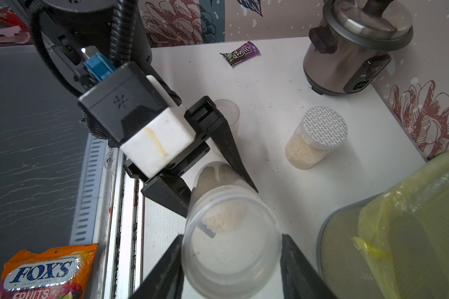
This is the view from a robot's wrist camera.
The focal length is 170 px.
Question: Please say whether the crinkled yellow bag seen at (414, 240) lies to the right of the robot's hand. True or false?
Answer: true

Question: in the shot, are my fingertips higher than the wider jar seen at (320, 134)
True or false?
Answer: False.

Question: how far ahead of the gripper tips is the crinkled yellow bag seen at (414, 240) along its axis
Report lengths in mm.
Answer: Estimated 43 mm.

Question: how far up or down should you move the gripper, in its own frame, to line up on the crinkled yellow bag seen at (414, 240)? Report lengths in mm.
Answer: Go 55 mm down.

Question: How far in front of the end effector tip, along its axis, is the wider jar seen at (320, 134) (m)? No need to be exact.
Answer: The wider jar seen at (320, 134): 0.23 m.

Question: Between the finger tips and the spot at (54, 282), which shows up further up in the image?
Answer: In the image, the finger tips appear further up.

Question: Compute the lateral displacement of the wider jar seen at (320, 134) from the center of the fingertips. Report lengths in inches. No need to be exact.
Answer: About 6 in right.

